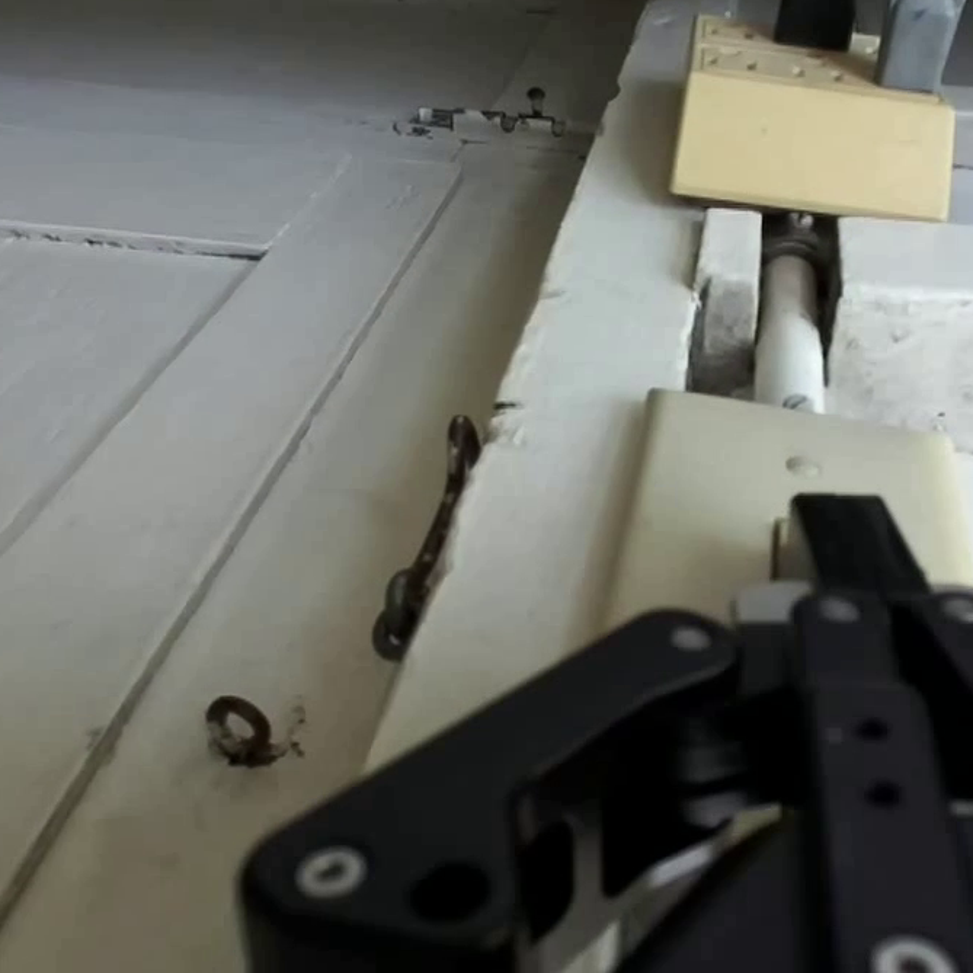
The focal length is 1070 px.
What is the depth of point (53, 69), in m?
0.605
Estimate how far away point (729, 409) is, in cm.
23.3
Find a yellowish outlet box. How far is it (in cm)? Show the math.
Location: (815, 141)
Endpoints: (683, 105), (953, 138)
Size in pixels = √((953 - 683)² + (138 - 105)²) = 272 px
Actual size ≈ 8.4 cm
Depth = focal length × actual size / size in pixels = 1070 × 8.4 / 272 = 33.0 cm
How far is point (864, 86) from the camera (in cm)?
34.2
